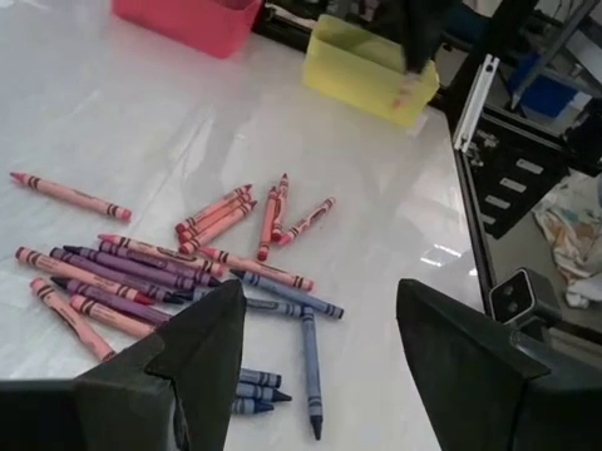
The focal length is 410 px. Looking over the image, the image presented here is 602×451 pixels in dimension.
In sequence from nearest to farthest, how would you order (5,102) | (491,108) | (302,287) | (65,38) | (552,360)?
(552,360) < (302,287) < (5,102) < (65,38) < (491,108)

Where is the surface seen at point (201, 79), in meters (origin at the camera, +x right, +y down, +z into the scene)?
(-0.127, -0.185, 0.511)

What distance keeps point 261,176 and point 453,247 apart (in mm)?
213

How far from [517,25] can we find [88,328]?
0.68 metres

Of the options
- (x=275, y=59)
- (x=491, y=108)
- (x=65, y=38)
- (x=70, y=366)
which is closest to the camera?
(x=70, y=366)

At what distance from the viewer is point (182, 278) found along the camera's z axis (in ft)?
0.91

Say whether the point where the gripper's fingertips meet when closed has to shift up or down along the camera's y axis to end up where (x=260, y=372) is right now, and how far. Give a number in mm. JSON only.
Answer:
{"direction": "down", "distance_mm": 71}

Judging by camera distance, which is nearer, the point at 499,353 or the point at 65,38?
the point at 499,353

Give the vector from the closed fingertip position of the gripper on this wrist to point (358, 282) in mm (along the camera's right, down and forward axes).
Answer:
(43, 28, 239)

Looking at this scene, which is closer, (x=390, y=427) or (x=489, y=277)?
(x=390, y=427)

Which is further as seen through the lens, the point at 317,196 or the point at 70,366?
the point at 317,196

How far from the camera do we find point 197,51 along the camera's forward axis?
22.30 inches

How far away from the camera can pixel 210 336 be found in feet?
0.24

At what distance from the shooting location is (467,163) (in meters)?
0.59

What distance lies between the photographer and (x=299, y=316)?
0.981ft

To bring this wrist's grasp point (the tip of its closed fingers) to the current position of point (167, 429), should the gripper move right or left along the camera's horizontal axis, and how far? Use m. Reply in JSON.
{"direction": "left", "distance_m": 0.024}

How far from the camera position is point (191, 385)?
0.06m

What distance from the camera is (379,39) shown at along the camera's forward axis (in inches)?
25.13

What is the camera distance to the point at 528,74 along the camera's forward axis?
3.29m

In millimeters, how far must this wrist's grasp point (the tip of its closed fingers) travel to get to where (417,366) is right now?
29

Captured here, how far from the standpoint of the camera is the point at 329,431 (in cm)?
24.7

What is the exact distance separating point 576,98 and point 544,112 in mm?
283

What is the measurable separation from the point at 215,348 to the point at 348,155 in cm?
43.7

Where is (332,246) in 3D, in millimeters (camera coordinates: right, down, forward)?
(28, 19, 371)

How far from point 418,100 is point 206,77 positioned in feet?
0.95

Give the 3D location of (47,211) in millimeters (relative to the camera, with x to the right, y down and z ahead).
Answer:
(-187, -11, 289)

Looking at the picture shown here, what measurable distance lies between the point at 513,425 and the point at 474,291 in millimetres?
357
